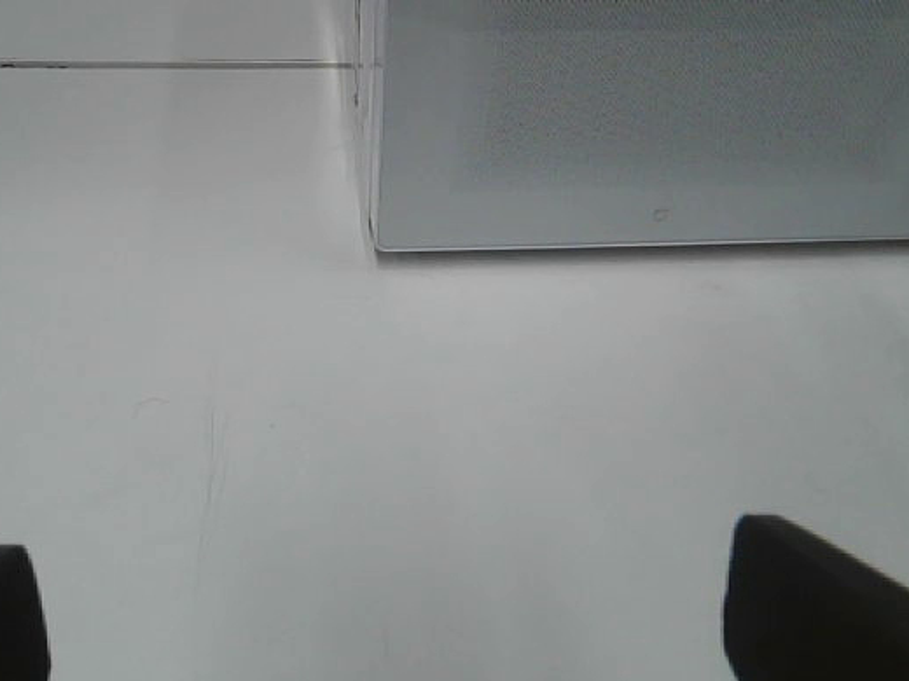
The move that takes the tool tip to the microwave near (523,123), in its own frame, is 76 mm right, 37 mm up and 377 mm forward.
